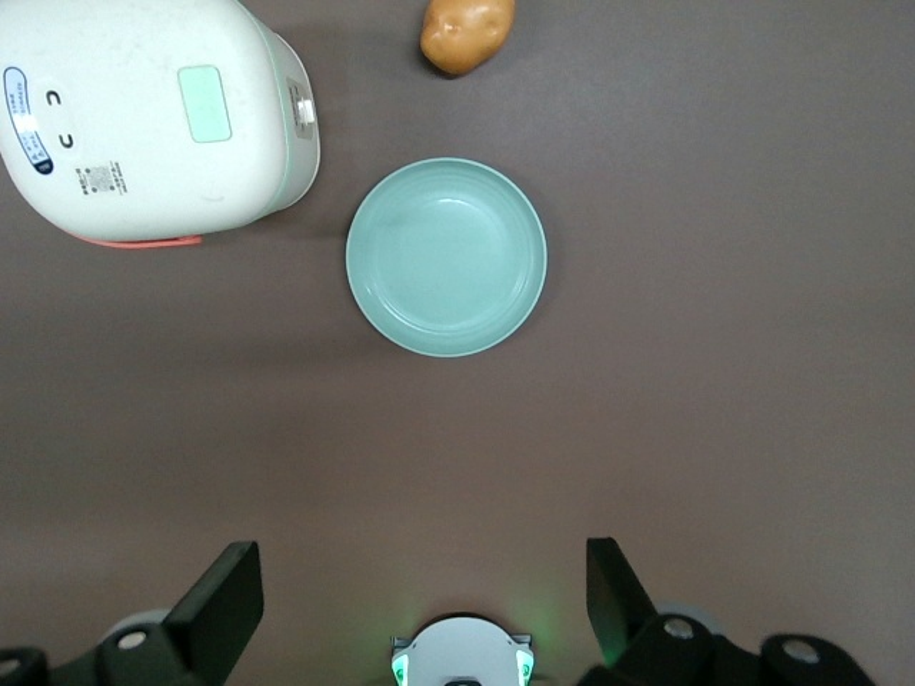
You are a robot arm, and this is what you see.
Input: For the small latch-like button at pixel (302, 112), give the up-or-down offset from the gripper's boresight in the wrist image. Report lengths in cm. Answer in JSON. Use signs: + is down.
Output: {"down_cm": -19.9}
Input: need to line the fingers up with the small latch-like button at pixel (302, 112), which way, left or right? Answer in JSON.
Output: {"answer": "left"}
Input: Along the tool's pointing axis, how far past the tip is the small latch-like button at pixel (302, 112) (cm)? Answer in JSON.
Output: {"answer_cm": 30.4}
